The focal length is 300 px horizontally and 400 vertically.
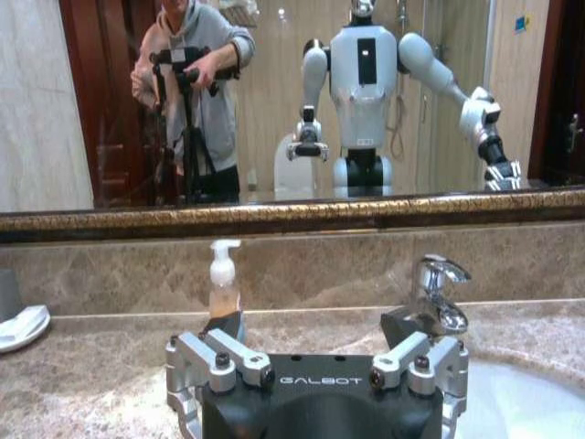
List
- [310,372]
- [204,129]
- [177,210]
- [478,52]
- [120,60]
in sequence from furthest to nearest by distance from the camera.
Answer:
[478,52] > [120,60] > [204,129] > [177,210] > [310,372]

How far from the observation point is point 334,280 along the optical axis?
0.58 m

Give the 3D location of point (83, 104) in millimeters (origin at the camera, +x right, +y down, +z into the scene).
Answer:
(-774, -319, 1061)

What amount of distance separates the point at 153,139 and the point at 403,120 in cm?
209.3

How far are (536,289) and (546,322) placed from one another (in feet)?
0.20

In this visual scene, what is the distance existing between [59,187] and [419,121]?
8.615 feet

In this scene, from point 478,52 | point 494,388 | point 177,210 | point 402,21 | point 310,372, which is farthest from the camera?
point 402,21

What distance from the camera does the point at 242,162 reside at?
2681 millimetres

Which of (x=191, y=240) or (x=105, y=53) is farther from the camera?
(x=105, y=53)

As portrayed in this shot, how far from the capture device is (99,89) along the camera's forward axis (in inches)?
63.83

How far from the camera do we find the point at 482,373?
18.35 inches

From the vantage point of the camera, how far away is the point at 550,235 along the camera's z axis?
0.55m

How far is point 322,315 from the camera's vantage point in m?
0.57

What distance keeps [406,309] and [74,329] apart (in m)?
0.64

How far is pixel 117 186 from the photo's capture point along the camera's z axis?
1710 millimetres

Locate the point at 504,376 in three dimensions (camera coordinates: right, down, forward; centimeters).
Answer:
(32.4, 18.1, 45.6)

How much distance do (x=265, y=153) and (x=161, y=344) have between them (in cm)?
230.5

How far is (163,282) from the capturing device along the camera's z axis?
23.26 inches

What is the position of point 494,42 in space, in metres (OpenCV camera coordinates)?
(1.279, -0.868, 1.891)

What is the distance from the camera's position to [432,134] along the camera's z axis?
2712 mm

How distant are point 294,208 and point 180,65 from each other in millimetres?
1105

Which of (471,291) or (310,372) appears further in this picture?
(471,291)

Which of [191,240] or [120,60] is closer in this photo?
[191,240]
